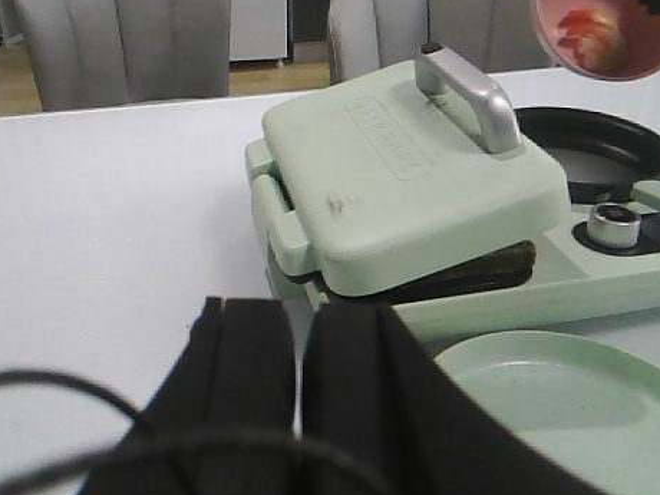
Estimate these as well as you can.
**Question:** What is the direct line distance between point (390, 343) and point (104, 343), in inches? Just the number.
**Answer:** 17.3

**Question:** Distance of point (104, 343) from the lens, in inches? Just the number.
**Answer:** 19.7

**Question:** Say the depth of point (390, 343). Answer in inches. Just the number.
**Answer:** 3.9

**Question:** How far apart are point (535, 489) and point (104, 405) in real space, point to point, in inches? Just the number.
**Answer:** 16.5

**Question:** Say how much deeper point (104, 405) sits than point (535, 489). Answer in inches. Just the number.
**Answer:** 14.9

